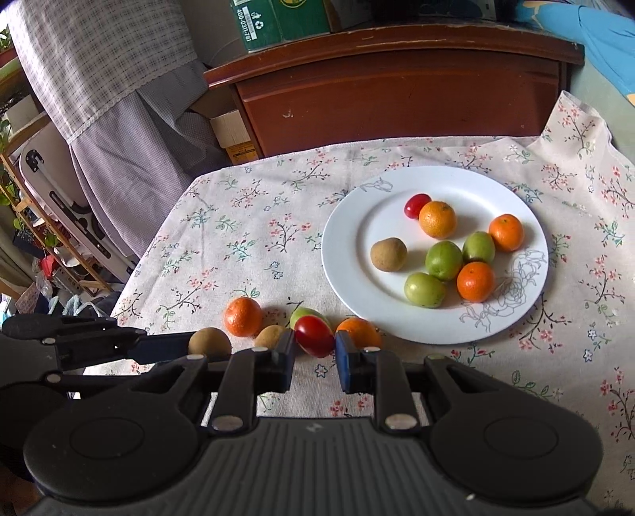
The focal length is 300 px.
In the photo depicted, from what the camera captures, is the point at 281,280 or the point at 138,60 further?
the point at 138,60

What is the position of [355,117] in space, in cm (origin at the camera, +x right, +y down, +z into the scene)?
(5.3, -19.3, 34.4)

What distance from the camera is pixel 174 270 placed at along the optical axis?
0.321 metres

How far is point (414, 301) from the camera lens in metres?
0.203

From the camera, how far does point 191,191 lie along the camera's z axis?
423 millimetres

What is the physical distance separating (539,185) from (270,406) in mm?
354

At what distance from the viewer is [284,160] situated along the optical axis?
39.8cm

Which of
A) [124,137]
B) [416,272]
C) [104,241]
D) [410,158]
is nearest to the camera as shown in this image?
[416,272]

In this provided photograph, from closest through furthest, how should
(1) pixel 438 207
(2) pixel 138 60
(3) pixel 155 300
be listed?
(1) pixel 438 207
(3) pixel 155 300
(2) pixel 138 60

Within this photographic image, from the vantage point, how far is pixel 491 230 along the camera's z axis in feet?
0.694

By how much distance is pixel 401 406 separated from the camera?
64 millimetres

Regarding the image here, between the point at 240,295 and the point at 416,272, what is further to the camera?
the point at 240,295

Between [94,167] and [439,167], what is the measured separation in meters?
0.653

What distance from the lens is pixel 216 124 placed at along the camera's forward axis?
0.517 m

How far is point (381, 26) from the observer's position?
0.237 meters

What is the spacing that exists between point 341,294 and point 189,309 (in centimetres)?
15.6

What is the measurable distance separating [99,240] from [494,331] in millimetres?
926

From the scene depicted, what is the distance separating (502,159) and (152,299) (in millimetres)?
447

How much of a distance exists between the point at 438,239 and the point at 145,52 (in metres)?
0.602

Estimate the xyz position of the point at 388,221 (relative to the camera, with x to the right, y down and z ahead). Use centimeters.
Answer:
(7.1, -4.3, 27.2)

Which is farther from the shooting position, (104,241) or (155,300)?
(104,241)

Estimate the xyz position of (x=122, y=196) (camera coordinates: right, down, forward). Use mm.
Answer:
(-428, -157, 544)

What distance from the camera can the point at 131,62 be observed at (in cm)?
37.7
